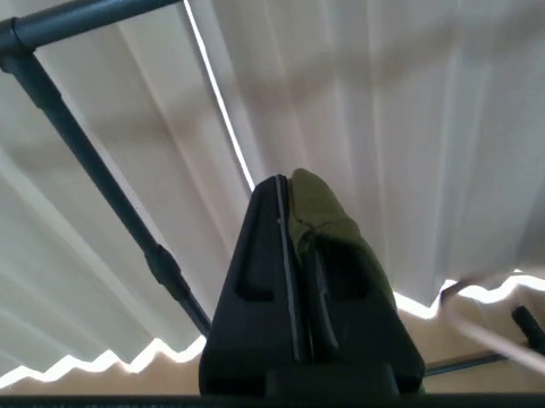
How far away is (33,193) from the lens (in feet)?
2.41

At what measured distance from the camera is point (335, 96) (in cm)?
63.7

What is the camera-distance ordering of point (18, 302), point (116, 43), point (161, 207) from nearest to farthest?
point (116, 43) < point (161, 207) < point (18, 302)

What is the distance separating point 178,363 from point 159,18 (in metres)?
1.09

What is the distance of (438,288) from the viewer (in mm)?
1115

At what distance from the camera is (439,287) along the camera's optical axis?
1120 millimetres

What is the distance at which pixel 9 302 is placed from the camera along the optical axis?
98.6 cm

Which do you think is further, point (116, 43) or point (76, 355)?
point (76, 355)

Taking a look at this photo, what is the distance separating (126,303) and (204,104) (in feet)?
2.31

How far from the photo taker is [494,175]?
82.5 cm

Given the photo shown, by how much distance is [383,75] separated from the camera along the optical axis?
645 millimetres

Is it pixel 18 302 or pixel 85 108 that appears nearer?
pixel 85 108

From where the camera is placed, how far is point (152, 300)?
1.05 meters

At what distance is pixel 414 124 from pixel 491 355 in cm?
74.6

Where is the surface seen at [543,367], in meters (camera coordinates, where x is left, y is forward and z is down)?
(-0.714, 0.991, 0.434)

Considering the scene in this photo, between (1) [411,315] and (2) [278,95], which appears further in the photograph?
(1) [411,315]

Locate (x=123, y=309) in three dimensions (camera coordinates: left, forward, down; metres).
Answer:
(0.444, 1.070, 0.314)

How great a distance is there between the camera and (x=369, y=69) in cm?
63.4

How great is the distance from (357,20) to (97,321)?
105.4cm

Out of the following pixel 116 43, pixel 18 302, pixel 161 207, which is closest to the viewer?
pixel 116 43

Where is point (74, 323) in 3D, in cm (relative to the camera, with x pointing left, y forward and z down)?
(60.5, 109.2, 36.5)

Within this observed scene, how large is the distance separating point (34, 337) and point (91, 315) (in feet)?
0.81

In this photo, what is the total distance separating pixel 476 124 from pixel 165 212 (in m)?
0.65
